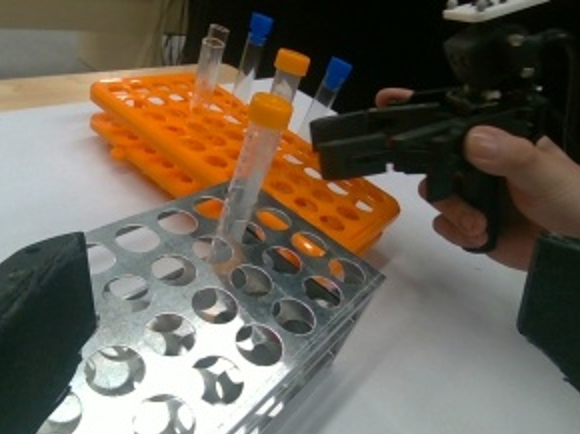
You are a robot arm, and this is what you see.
[request] If you set aside whichever of the orange cap at (271,109) and the blue-capped tube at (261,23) is farther from the camera, is the blue-capped tube what remains?
A) yes B) no
[reply] B) no
[request] Starting a slow downward pan at the top of the picture, which would a viewer see before the other: the blue-capped tube or the orange cap at (271,109)?
A) the orange cap B) the blue-capped tube
[reply] B) the blue-capped tube
[request] To bring the camera into contact with one of the blue-capped tube or the orange cap at (271,109), which needs less travel?
A) the orange cap B) the blue-capped tube
[reply] A) the orange cap
